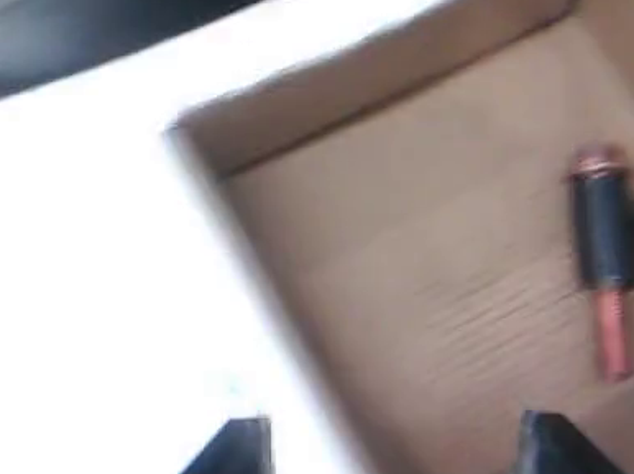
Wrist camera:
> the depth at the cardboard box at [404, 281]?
22.8cm
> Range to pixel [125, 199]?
22.9cm
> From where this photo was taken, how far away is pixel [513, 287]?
22.8cm
